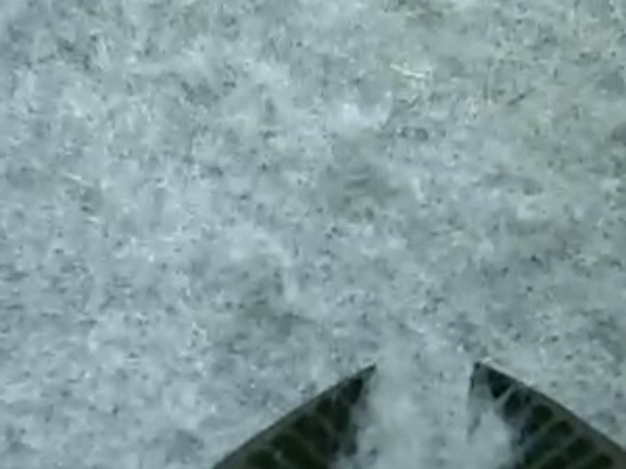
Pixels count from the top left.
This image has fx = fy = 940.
Let me know whether the spot at pixel (x=414, y=415) is farther from the camera than 60 mm. Return a boolean. true
Which one's nearer, the spot at pixel (x=88, y=3) or the spot at pixel (x=539, y=463)? Tell me briefly. The spot at pixel (x=539, y=463) is closer to the camera.
Tell me how far into the scene the spot at pixel (x=222, y=199) sits, measured from the camera. Report lengths in millimeters. Tell me briefly. The spot at pixel (x=222, y=199) sits about 143 mm away.
Can you tell how far the spot at pixel (x=322, y=272) is from the camera (millimeters)? Tell me briefly. 138 mm from the camera.
How much is the distance from the spot at pixel (x=322, y=272) to the spot at pixel (x=222, y=199) (millimeters)? Tell me briefly. I'd say 19 mm.
